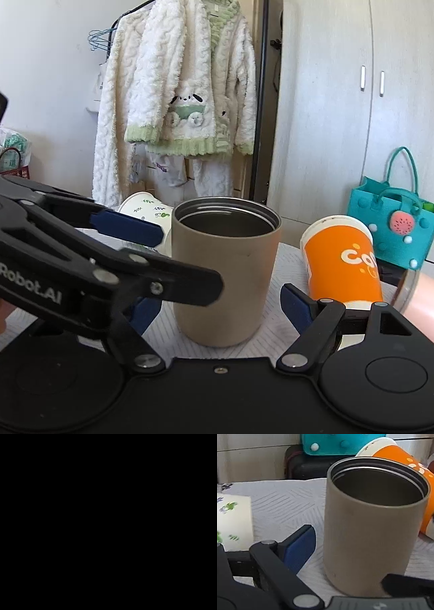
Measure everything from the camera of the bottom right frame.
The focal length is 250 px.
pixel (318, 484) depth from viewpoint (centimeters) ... 35.6
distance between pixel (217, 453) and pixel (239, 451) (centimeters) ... 8.9
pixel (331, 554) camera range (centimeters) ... 19.1
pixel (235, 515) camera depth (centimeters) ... 21.0
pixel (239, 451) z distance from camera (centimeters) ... 89.0
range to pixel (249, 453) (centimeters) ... 91.0
